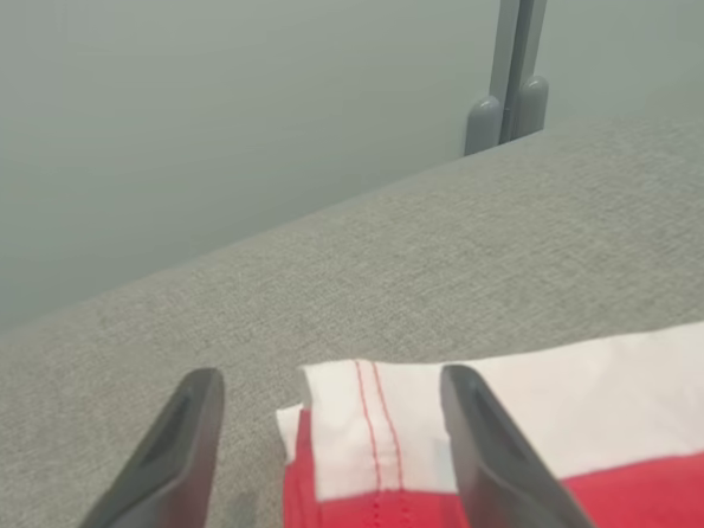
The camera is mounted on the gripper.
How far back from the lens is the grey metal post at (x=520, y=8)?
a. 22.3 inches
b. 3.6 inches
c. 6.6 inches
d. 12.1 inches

a.

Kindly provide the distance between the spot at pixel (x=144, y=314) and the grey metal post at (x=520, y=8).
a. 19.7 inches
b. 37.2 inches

a.

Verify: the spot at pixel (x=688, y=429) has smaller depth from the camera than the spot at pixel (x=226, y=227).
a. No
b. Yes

b.

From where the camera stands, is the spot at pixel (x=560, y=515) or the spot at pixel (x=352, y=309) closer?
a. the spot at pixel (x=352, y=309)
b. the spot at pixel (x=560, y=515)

b.

